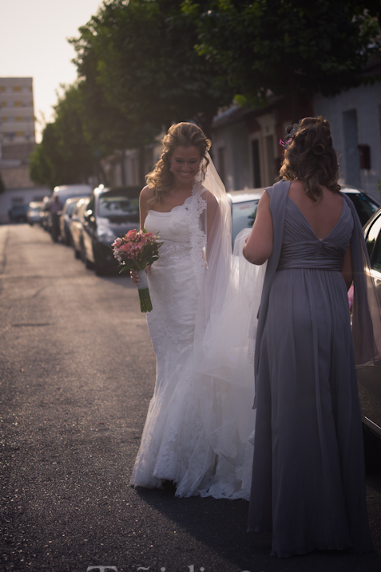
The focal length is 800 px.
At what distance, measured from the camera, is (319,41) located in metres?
13.0

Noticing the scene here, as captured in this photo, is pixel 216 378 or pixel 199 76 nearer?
pixel 216 378

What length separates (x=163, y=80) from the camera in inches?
800

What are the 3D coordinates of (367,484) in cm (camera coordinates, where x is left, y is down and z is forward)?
(-100, 113, 457)

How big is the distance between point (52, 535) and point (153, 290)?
62.6 inches

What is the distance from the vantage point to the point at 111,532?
3.85 m

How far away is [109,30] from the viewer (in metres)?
22.4

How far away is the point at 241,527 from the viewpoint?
389 cm

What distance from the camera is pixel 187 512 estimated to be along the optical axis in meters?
4.11

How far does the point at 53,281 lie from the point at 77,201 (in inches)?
449

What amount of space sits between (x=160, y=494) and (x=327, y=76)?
36.2 ft

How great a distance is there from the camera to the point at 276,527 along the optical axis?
350 centimetres

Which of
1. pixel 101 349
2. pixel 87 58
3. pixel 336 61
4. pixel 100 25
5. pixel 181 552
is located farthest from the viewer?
pixel 87 58

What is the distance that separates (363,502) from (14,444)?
273 centimetres

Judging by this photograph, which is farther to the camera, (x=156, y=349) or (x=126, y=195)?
(x=126, y=195)

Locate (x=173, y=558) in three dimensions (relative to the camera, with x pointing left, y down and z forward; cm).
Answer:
(7, 121, 354)

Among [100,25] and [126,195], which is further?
[100,25]

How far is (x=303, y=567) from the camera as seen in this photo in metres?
3.41

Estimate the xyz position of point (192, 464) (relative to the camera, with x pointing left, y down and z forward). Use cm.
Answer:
(-1, 99, 442)

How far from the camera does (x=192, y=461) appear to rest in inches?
174

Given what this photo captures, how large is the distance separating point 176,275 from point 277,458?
149cm

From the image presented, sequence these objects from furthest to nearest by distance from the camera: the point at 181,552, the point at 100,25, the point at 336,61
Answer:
the point at 100,25 → the point at 336,61 → the point at 181,552

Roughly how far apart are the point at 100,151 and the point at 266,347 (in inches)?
1362
